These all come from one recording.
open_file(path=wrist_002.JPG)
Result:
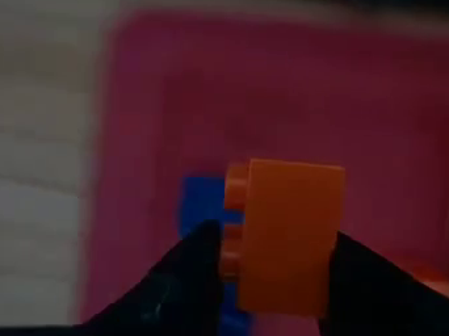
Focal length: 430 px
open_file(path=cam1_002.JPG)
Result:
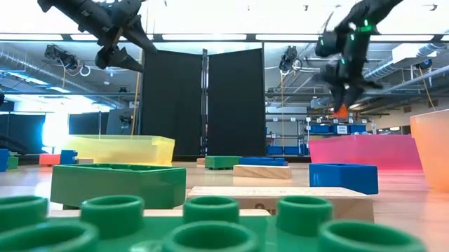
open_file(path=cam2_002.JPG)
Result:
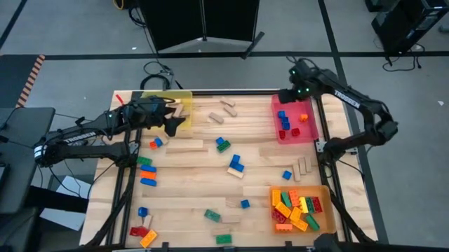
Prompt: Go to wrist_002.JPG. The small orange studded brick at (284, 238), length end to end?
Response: 3.1 centimeters.

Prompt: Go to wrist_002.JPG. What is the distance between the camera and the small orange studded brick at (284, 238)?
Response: 8.7 centimeters.

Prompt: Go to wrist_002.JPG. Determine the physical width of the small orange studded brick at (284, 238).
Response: 2.0 centimeters.

